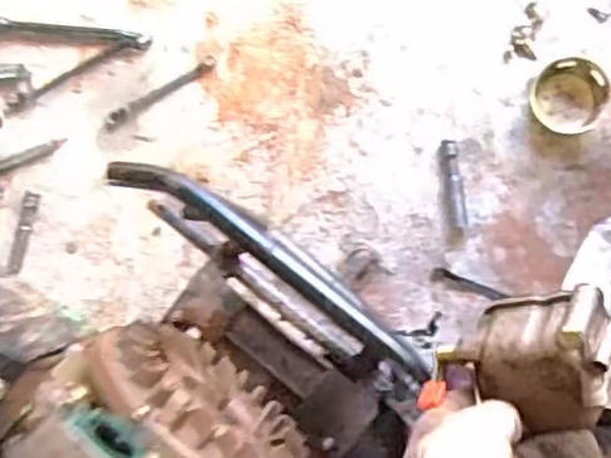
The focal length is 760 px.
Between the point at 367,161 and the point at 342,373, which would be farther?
the point at 367,161

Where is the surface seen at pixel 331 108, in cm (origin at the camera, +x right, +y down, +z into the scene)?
(3.9, -17.8, 112.8)

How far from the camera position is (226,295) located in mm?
801

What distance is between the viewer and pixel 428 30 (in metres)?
1.117

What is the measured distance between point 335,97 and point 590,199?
38.5 cm

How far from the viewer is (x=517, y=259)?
1.100 m

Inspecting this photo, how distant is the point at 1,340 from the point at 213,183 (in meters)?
0.722

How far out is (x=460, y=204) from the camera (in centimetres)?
110.7

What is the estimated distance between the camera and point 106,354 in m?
0.617

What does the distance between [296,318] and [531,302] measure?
349 millimetres

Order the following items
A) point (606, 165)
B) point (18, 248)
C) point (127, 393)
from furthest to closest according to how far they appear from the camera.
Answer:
point (18, 248)
point (606, 165)
point (127, 393)

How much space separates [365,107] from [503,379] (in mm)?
688

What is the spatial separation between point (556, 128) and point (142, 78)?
0.613 meters

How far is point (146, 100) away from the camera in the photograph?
3.821 ft

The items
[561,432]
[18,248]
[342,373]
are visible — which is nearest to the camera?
[561,432]

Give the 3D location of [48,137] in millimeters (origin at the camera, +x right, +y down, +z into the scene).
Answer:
(-403, -143, 1174)

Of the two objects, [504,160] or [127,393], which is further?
[504,160]

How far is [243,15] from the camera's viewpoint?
1.144m

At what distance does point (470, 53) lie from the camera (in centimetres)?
110.4

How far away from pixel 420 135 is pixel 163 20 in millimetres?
430

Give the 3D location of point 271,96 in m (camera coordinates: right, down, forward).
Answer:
(-0.051, -0.199, 1.139)

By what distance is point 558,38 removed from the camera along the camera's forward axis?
108.5 cm

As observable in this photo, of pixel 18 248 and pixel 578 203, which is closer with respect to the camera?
pixel 578 203
